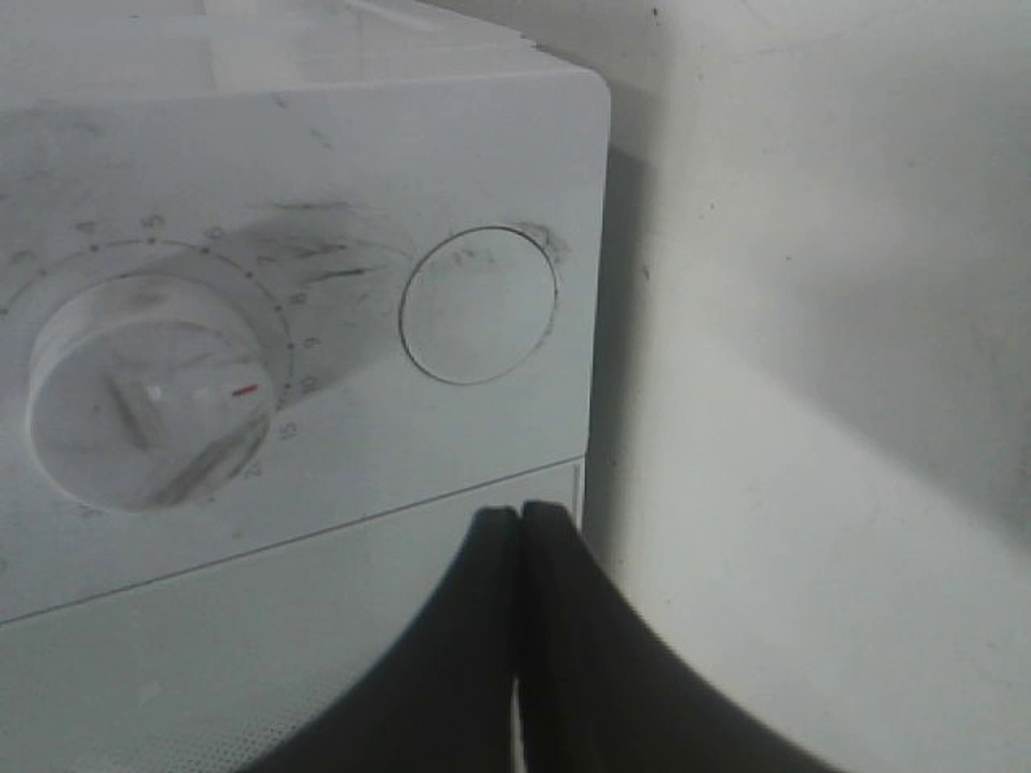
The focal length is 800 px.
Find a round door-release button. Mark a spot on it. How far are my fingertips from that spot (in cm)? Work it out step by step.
Where the fingertips would meet: at (515, 565), depth ≈ 12.0 cm
Round door-release button: at (479, 305), depth ≈ 16.6 cm
Forward = object depth - fingertip depth = 16.6 - 12.0 = 4.6 cm
Right of the fingertips ≈ -0.7 cm
Down from the fingertips ≈ -4.2 cm
Straight-line distance = sqrt(forward^2 + right^2 + down^2) = sqrt(4.6^2 + (-0.7)^2 + (-4.2)^2) = 6.3 cm
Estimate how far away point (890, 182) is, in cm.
12.6
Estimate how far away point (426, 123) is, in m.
0.146
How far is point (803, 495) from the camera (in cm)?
15.7
